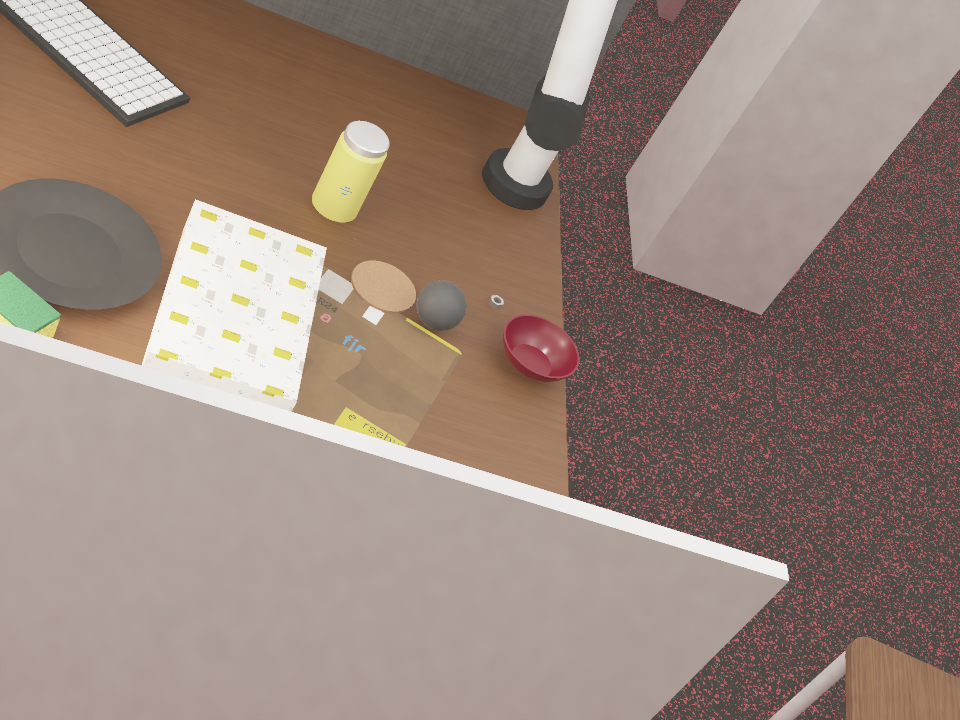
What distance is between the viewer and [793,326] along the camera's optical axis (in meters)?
3.818

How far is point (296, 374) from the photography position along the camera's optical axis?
6.112 ft

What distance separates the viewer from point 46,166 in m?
2.007

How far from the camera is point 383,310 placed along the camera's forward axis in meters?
2.098

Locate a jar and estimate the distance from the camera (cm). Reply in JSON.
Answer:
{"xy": [350, 171], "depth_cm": 211.3}

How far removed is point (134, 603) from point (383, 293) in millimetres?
755

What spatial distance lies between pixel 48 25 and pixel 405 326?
698 mm

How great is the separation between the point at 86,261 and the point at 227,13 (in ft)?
2.212

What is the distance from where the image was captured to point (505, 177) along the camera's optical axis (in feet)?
7.813

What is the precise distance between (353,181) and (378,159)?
0.049 metres

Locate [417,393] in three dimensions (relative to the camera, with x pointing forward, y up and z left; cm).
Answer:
(201.9, -4.6, 8.5)

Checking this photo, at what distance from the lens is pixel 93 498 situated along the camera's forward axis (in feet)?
4.470

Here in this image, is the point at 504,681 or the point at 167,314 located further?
the point at 167,314

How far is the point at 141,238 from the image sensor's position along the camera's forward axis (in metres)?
1.972

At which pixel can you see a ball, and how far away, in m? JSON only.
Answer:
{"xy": [441, 305], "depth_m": 2.069}

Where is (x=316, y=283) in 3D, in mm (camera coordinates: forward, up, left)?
(1990, 103, 220)

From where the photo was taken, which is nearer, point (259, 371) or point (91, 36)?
point (259, 371)

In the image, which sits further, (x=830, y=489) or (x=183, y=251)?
(x=830, y=489)

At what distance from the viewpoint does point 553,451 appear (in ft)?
6.750
